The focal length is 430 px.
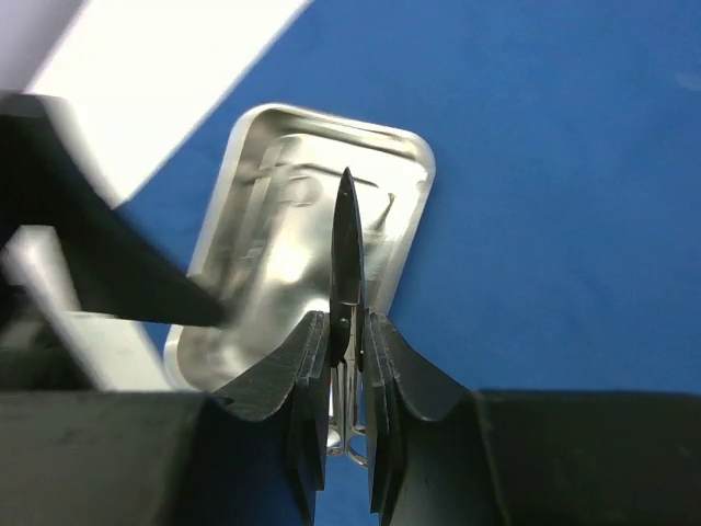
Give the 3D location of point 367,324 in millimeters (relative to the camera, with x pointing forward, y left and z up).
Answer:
(125, -6, -18)

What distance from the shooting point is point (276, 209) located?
38.1cm

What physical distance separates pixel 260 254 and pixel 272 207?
4.3 centimetres

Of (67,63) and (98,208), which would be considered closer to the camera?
(98,208)

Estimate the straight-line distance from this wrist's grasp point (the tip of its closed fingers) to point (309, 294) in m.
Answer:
0.216

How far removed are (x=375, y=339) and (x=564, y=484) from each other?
0.274ft

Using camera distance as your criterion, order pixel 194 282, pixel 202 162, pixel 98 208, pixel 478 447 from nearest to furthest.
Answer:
pixel 478 447, pixel 98 208, pixel 194 282, pixel 202 162

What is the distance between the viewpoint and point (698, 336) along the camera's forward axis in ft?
0.891

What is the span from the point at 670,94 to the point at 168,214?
16.44 inches

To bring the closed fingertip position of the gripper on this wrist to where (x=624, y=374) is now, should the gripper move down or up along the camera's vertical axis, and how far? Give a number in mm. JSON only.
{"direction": "down", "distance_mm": 56}

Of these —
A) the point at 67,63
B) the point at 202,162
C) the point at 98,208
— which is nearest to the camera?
the point at 98,208

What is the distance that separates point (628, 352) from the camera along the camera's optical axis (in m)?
0.283

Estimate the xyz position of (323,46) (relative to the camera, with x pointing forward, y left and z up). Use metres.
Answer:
(0.374, 0.021, 0.188)

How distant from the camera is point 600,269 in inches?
11.52

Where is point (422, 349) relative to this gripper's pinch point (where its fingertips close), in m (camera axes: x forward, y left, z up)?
(0.179, -0.059, -0.048)

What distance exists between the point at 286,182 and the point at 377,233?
0.096 m

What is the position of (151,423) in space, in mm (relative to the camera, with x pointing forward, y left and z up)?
(31, 14, -12)

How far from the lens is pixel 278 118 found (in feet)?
1.164

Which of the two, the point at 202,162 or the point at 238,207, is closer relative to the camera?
the point at 238,207

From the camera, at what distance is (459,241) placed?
1.068 ft

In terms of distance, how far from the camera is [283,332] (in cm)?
36.9

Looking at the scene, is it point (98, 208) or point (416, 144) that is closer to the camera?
point (98, 208)

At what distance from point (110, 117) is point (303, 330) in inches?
17.60

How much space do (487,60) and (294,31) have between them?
0.572ft

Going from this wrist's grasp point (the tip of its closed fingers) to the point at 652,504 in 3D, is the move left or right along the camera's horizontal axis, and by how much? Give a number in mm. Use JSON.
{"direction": "right", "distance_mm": 22}

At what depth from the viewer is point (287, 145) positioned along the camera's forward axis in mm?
381

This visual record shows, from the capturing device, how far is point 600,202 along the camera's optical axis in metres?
0.296
